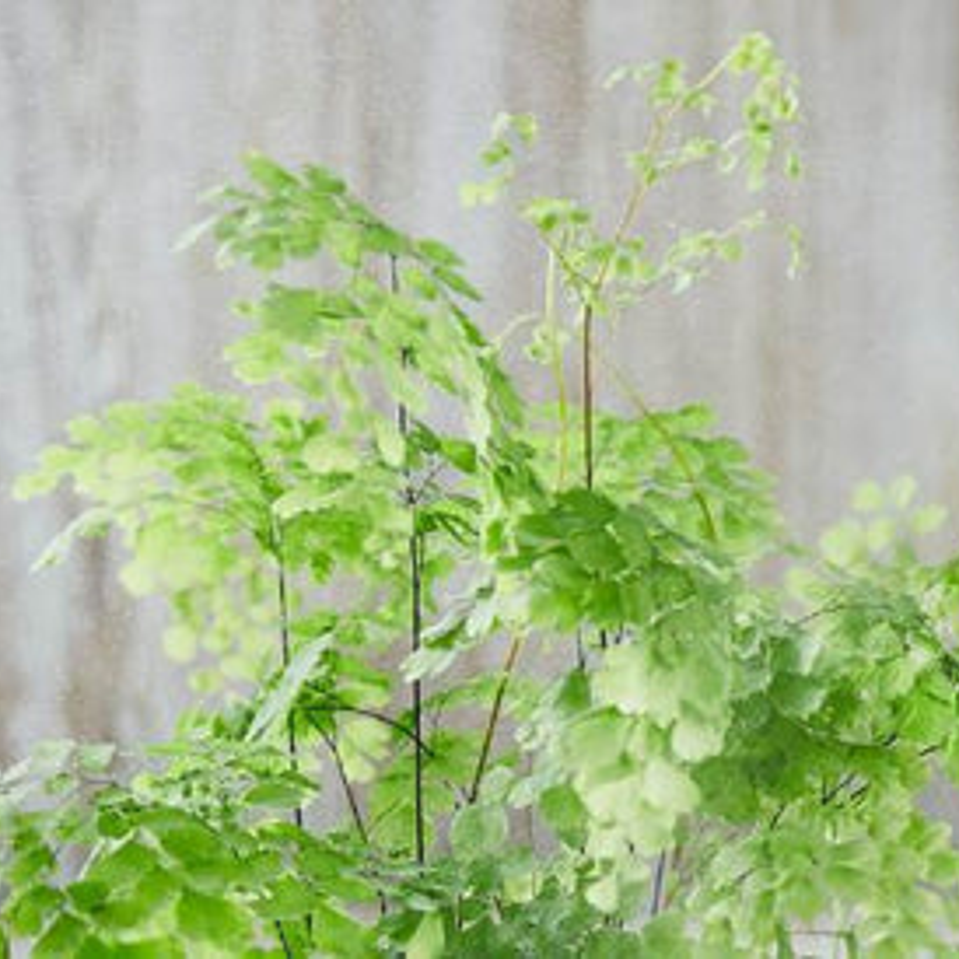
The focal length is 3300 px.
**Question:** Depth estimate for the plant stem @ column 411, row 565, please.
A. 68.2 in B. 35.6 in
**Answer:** B. 35.6 in

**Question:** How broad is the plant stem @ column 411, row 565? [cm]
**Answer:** 0.2 cm.

